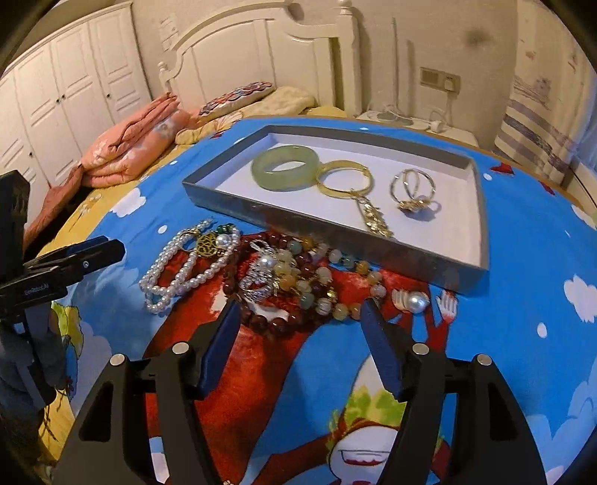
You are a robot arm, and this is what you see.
pixel (343, 99) depth from viewpoint (centimeters) = 91.3
pixel (340, 241) depth from viewpoint (centimeters) = 16.1
pixel (268, 390) observed depth (centimeters) = 11.2
lens-to-pixel (222, 257) distance (centimeters) = 17.8
